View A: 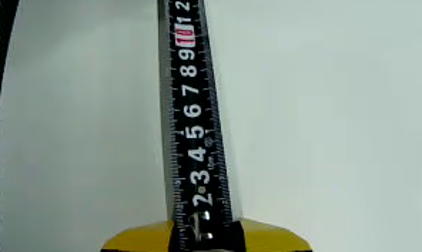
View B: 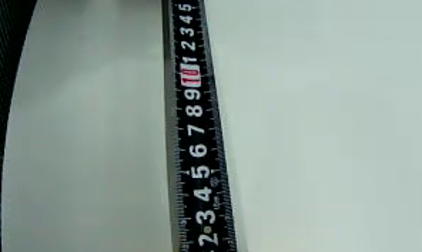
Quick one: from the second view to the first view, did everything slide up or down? up
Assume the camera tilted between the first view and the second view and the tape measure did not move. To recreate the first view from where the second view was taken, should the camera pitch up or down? down
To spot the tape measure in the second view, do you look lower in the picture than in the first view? yes
